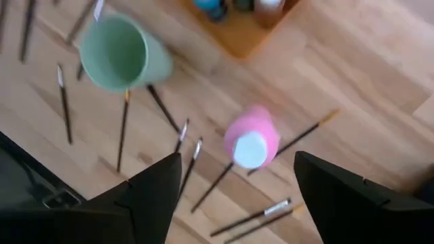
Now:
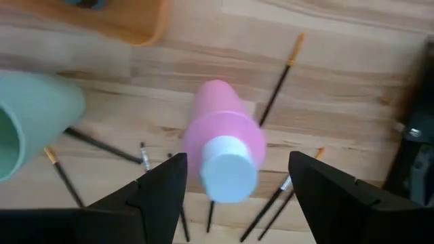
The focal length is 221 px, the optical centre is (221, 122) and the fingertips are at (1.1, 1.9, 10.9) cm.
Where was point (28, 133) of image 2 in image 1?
[146, 73]
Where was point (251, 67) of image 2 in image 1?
[290, 110]
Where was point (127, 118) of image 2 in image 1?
[189, 98]
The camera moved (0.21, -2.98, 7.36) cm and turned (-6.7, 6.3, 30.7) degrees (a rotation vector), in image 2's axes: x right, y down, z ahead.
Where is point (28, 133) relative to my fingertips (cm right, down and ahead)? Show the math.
Match in image 1: (146, 73)
Lens distortion: small
With the camera's turn undone = (146, 73) rotated by (6.7, -6.3, -30.7) degrees = (94, 99)
Disparity in x = 94 − 28 = 66 px
Pixels from centre = 94 − 221 = -127 px
Depth = (focal length × move right − pixels from centre × move ahead) ÷ disparity = (221 × 0.21 − (-127) × 7.36) ÷ 66 = (46.41 − (-934.72)) ÷ 66 = 981.13 ÷ 66 = 14.9 cm
Right of the camera ≈ -13.3 cm
Down from the camera ≈ 0.8 cm
From the fingertips = (right, down, depth) − fingertips = (-13.3, 0.8, 14.9) − (1.1, 1.9, 10.9) = (-14.4, -1.1, 4.0) cm
Would closing now pinch that exact spot? no
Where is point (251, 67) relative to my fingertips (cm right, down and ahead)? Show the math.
Match in image 1: (290, 110)
Lens distortion: small
With the camera's turn undone = (290, 110) rotated by (6.7, -6.3, -30.7) degrees = (244, 58)
Disparity in y = 58 − 67 = -9 px, too small to triangulate
Depth ≈ 24.5 cm
Right of the camera = (x − centre x) × depth ÷ focal length = (251 − 221) × 24.5 ÷ 221 = 3.3 cm
Down from the camera = (y − centre y) × depth ÷ focal length = (67 − 122) × 24.5 ÷ 221 = -6.1 cm
From the fingertips = (right, down, depth) − fingertips = (3.3, -6.1, 24.5) − (1.1, 1.9, 10.9) = (2.2, -8.0, 13.6) cm
Would closing now pinch that exact spot? no
